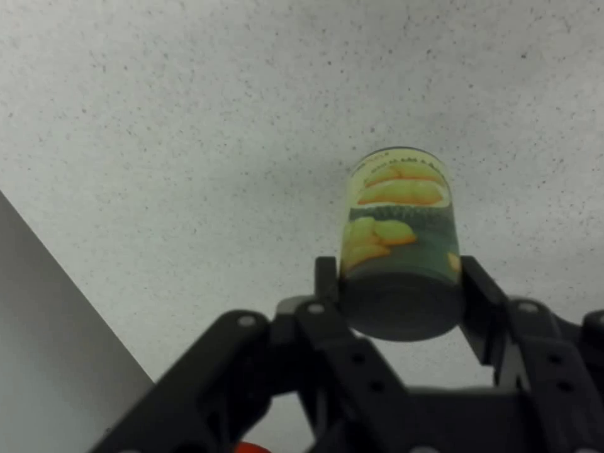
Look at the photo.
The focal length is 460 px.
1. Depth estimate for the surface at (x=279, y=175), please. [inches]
12.1
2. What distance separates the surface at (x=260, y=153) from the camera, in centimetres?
29.9
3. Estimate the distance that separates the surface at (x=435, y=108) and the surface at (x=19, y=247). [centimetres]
40.0
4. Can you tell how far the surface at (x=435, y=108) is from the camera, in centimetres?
26.3
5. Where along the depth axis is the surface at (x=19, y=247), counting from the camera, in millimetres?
444
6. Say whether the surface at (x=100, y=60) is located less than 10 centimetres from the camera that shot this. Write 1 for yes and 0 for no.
0
